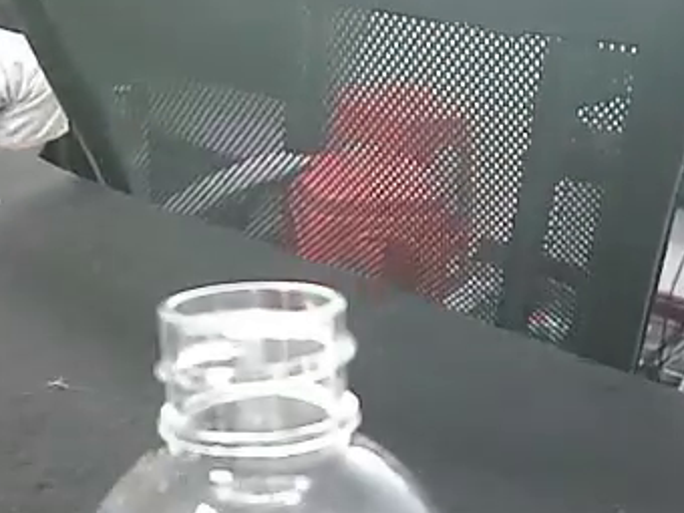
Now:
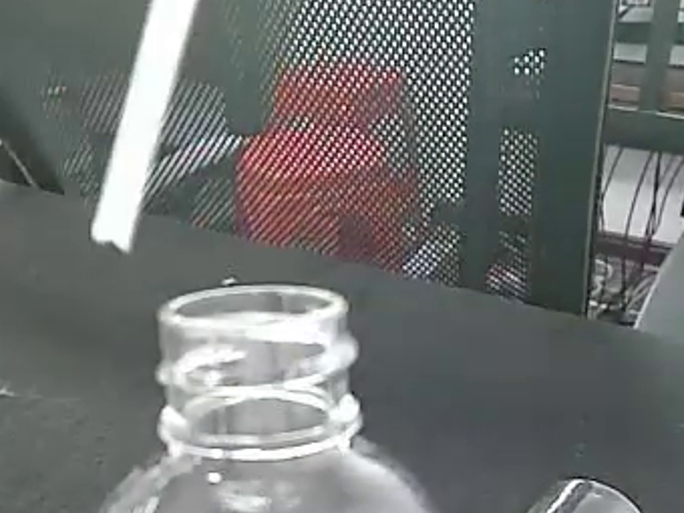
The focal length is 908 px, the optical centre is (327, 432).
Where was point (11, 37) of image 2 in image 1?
[99, 38]
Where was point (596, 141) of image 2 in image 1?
[663, 203]
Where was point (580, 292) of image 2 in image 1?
[632, 349]
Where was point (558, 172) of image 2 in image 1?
[621, 228]
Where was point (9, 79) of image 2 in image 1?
[91, 78]
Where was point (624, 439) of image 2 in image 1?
[664, 501]
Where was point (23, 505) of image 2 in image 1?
[70, 497]
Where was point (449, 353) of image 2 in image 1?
[497, 394]
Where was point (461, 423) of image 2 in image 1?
[504, 466]
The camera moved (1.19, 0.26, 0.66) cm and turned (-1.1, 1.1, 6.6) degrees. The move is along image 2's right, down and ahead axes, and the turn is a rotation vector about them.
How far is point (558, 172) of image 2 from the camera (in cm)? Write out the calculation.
Same point in image 1: (621, 228)
Lens distortion: small
Without the rotation = (621, 228) rotated by (1.1, -1.1, -6.6) degrees = (577, 179)
Disparity in x = 577 − 558 = 19 px
Pixels from centre = 577 − 327 = 250 px
Depth = (focal length × move right − pixels from centre × move ahead) ÷ disparity = (908 × 1.19 − 250 × 0.66) ÷ 19 = (1080.52 − 165) ÷ 19 = 915.52 ÷ 19 = 48.2 cm
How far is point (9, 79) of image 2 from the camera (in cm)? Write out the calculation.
Same point in image 1: (91, 78)
Lens distortion: small
Without the rotation = (91, 78) rotated by (1.1, -1.1, -6.6) degrees = (30, 87)
Disparity in x = 30 − 9 = 21 px
Pixels from centre = 30 − 327 = -297 px
Depth = (focal length × move right − pixels from centre × move ahead) ÷ disparity = (908 × 1.19 − (-297) × 0.66) ÷ 21 = (1080.52 − (-196.02)) ÷ 21 = 1276.54 ÷ 21 = 60.8 cm
